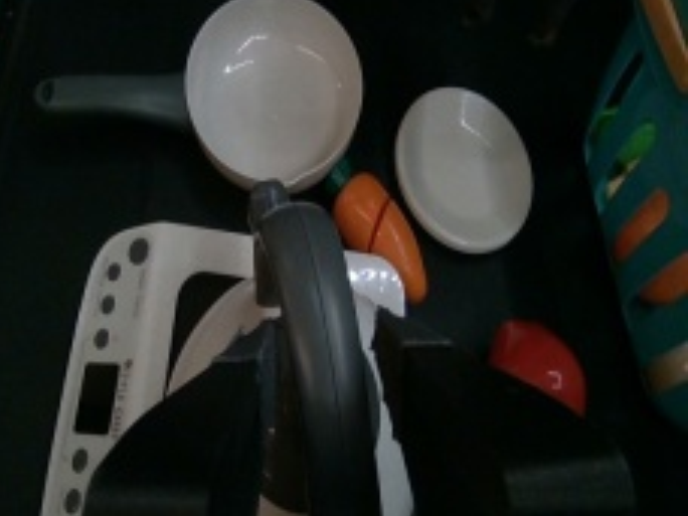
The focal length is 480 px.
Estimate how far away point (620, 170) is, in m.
0.303
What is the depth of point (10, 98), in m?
0.318
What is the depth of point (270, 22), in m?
0.329
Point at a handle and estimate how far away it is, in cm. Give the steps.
Location: (161, 101)
Endpoints: (37, 101), (185, 101)
Size in the image = 185 - 37 = 148 px
Physical size: about 8.7 cm
Distance from the camera = focal length * physical size / size in the image = 480 * 8.7 / 148 = 28.2 cm
